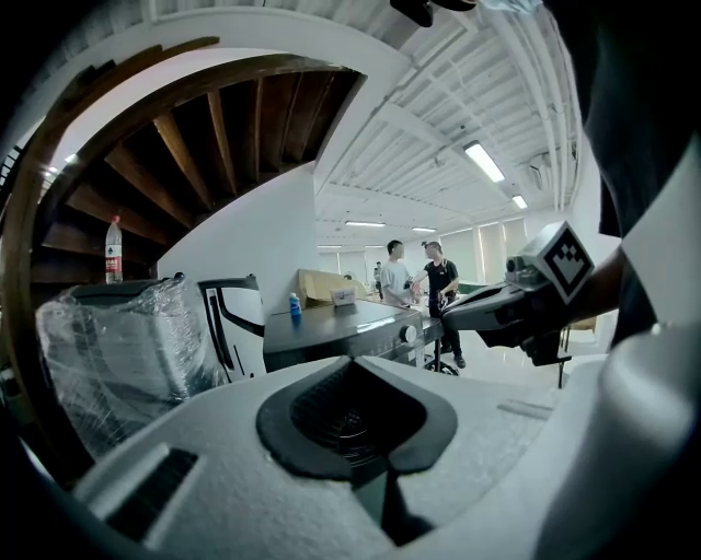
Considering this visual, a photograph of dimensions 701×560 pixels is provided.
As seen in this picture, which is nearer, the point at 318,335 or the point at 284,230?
the point at 318,335

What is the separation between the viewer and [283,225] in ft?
5.780

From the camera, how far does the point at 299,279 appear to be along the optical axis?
70.97 inches

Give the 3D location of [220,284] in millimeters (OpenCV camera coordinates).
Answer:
(-934, 65, 1012)

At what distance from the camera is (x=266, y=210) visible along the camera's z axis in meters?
1.651

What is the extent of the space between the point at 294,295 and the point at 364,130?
1652 mm

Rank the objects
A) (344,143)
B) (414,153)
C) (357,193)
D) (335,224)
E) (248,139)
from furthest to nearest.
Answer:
(335,224) → (357,193) → (414,153) → (344,143) → (248,139)

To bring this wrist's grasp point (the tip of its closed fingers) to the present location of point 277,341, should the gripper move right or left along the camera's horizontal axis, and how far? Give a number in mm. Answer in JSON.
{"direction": "left", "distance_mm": 236}

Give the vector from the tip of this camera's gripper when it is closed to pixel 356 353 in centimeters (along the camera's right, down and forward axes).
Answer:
(1.0, 18.9, 37.4)

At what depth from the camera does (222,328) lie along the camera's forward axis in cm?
97.2

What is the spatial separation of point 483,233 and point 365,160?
471.0cm

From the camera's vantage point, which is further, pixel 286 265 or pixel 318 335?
pixel 286 265

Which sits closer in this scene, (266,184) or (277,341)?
(277,341)

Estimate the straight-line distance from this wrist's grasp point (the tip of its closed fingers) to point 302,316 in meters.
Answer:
0.725

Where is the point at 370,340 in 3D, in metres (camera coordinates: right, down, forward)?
(0.065, 0.210, 0.511)

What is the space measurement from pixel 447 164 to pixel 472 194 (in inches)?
62.57

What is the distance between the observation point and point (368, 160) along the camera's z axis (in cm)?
216.2

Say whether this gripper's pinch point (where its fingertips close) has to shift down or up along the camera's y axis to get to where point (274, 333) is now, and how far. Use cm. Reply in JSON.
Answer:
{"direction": "down", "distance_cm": 15.6}

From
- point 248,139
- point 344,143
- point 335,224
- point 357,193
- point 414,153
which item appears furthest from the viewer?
point 335,224

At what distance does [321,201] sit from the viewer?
11.390 feet

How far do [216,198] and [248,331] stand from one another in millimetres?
1378

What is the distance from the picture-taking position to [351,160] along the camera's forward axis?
7.030 ft

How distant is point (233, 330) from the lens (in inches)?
39.88

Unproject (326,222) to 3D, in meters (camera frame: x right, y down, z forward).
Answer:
(-0.679, -1.532, 4.581)

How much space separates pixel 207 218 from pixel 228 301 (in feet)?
3.291

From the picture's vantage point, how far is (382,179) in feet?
9.080

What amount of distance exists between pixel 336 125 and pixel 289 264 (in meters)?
1.517
